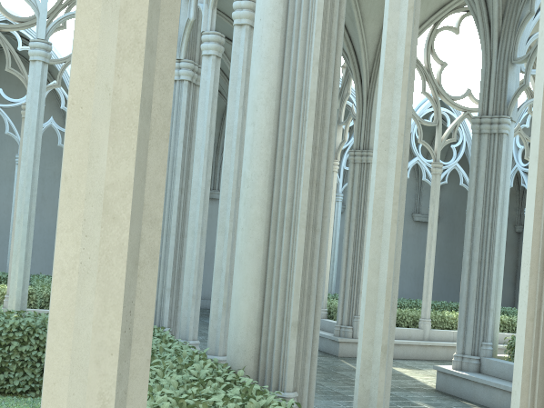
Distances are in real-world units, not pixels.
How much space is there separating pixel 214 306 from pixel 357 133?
9.35m

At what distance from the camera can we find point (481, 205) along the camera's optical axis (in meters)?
11.5

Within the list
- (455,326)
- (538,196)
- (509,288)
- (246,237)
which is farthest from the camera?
(509,288)

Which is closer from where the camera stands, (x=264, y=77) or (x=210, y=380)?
(x=210, y=380)

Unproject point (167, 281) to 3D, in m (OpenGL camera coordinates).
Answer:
(-1.25, -0.94, -9.87)

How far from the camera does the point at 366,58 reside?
624 inches

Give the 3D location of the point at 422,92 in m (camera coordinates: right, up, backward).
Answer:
(3.12, 2.32, -16.66)

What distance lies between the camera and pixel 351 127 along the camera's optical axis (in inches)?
1139

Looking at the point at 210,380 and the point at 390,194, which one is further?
the point at 210,380

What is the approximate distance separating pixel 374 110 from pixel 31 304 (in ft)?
24.2

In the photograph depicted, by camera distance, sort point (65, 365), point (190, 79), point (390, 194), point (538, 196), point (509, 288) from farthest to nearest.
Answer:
point (509, 288) → point (190, 79) → point (390, 194) → point (538, 196) → point (65, 365)

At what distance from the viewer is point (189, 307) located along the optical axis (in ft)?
28.0

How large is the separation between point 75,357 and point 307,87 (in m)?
4.22

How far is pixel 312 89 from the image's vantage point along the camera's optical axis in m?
5.60

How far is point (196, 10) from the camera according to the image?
33.9 ft

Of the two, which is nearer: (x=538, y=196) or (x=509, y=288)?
(x=538, y=196)

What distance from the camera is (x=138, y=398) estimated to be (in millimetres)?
1652

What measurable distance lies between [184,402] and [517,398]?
2134 mm

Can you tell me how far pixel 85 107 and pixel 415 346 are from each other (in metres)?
14.9

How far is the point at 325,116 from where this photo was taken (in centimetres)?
582

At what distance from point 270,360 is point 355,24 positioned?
1116 centimetres

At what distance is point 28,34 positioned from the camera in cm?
2251

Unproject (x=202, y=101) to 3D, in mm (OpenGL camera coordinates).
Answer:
(-725, 1080, -8715)
